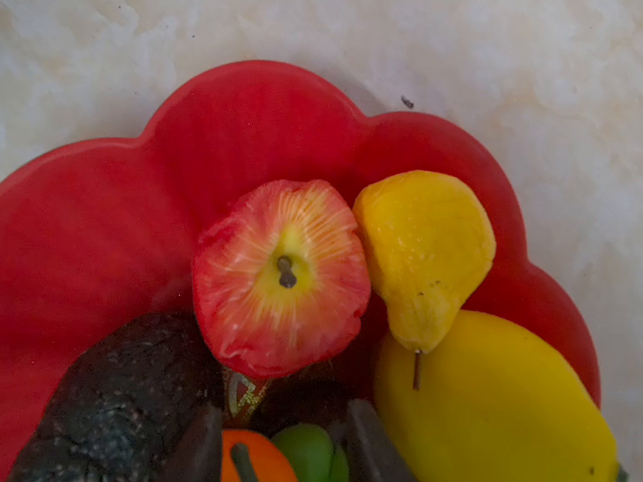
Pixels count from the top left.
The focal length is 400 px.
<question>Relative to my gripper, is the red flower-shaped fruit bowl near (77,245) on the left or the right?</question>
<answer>Left</answer>
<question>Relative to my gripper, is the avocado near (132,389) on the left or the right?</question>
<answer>Left</answer>
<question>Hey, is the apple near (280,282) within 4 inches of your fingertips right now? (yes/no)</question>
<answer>Yes</answer>
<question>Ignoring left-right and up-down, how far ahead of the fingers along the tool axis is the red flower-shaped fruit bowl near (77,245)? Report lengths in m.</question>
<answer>0.065 meters</answer>
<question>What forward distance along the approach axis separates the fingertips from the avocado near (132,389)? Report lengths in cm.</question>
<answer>2.3 centimeters</answer>
